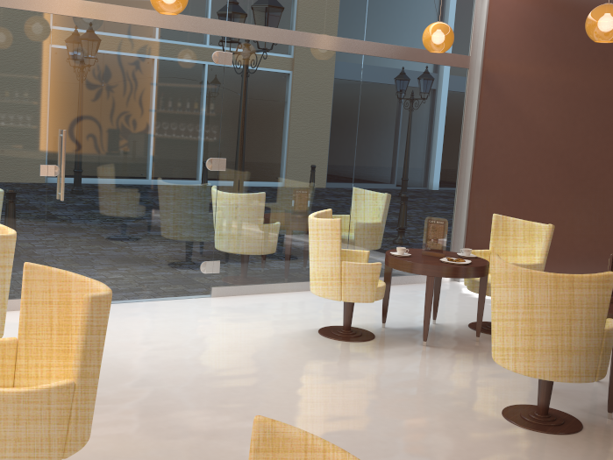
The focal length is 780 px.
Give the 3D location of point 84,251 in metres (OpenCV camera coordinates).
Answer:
(-1.96, 0.19, 6.76)

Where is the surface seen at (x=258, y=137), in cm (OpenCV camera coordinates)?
(-47, -91, 759)

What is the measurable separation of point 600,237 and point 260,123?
11.5 ft

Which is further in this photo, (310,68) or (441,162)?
(441,162)

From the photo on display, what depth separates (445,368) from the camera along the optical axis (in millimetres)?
5860

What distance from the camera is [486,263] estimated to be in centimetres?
661

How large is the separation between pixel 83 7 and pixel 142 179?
1563 millimetres

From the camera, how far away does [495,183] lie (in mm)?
8913

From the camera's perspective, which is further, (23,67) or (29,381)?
(23,67)

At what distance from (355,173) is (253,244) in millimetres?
1424

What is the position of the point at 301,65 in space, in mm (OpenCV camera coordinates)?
(-54, -1646, 7753)

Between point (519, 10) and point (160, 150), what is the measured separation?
14.1 feet

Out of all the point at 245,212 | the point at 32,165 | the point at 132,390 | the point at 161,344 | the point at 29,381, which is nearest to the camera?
the point at 29,381

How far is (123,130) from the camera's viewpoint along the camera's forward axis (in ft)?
22.3

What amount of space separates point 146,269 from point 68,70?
1913 millimetres

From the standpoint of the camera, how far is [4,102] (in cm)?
619

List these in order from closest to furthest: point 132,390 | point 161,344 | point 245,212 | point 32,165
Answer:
point 132,390, point 161,344, point 32,165, point 245,212

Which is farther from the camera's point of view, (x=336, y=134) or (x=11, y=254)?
(x=336, y=134)

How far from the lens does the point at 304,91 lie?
7.82 meters

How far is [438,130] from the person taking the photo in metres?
8.92

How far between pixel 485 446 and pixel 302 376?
4.66 ft

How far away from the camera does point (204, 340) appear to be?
19.9 ft

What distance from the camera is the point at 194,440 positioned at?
417cm
